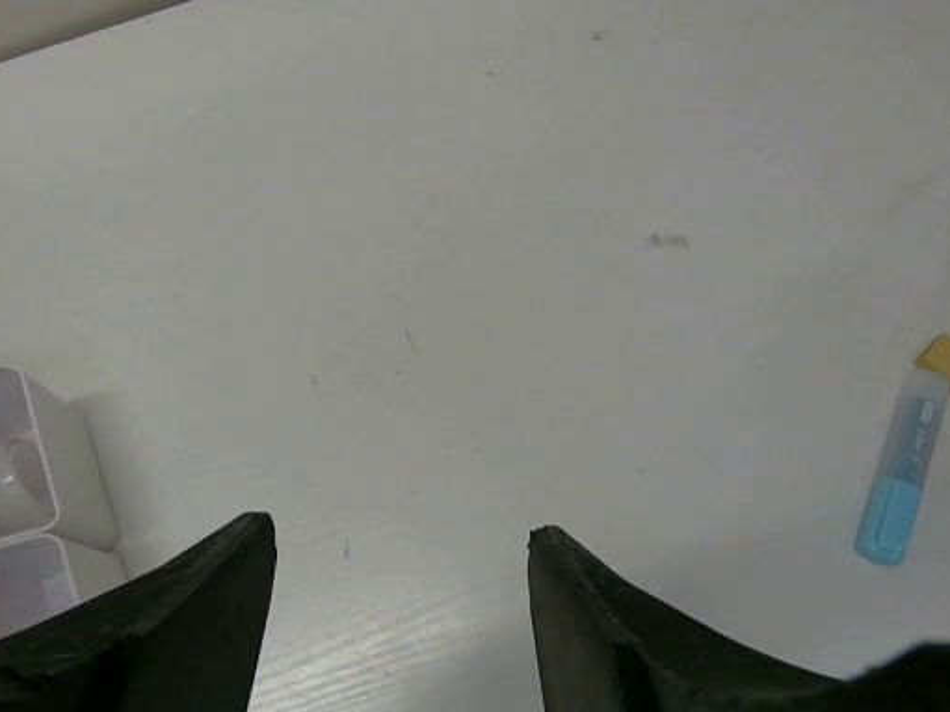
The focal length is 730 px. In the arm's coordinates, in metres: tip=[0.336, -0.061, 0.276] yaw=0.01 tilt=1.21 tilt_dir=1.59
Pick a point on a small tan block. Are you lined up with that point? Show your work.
Small tan block: at (943, 357)
Going straight down, the gripper lands at: (431, 638)
Gap right in the image ≈ 0.299 m
Gap up in the image ≈ 0.158 m
Image right, in the arm's axes = (cos(yaw), sin(yaw)) = (cos(0.01), sin(0.01)) = (1.000, 0.010)
Image up, in the arm's axes = (-sin(yaw), cos(yaw)) = (-0.010, 1.000)
Move = gap right × image right + gap up × image up = 0.299 × (1.000, 0.010) + 0.158 × (-0.010, 1.000) = (0.297, 0.161) m
Goal = tip + move = (0.336, -0.061) + (0.297, 0.161) = (0.633, 0.100) m
Length of the move = √(0.297² + 0.161²) = 0.338 m
Lined up (within 0.02 m)? 0.338 ≥ 0.02, so no
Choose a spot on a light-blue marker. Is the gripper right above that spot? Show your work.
Light-blue marker: at (895, 501)
Going straight down, the gripper lands at: (431, 638)
Gap right in the image ≈ 0.254 m
Gap up in the image ≈ 0.071 m
Image right, in the arm's axes = (cos(yaw), sin(yaw)) = (cos(0.01), sin(0.01)) = (1.000, 0.010)
Image up, in the arm's axes = (-sin(yaw), cos(yaw)) = (-0.010, 1.000)
Move = gap right × image right + gap up × image up = 0.254 × (1.000, 0.010) + 0.071 × (-0.010, 1.000) = (0.253, 0.074) m
Goal = tip + move = (0.336, -0.061) + (0.253, 0.074) = (0.589, 0.013) m
Length of the move = √(0.253² + 0.074²) = 0.264 m
Lined up (within 0.02 m)? 0.264 ≥ 0.02, so no
